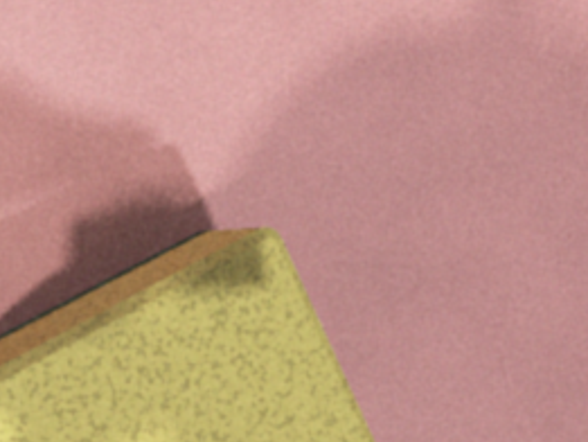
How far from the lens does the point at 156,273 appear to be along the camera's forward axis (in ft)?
0.66

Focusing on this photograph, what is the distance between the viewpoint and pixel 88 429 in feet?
0.60

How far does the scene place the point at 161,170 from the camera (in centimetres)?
23.0

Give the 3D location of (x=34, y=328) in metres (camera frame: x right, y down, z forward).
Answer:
(-0.048, 0.020, 0.203)

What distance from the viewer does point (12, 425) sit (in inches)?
7.05

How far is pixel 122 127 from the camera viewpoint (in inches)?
8.92

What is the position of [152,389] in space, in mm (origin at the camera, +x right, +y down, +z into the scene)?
(-24, 28, 189)

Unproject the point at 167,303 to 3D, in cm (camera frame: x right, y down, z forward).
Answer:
(-2.2, 1.4, 19.0)

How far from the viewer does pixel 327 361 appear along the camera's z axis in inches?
7.94

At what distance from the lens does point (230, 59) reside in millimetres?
237

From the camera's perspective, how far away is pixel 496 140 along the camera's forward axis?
0.26m

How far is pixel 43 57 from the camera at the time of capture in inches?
8.67
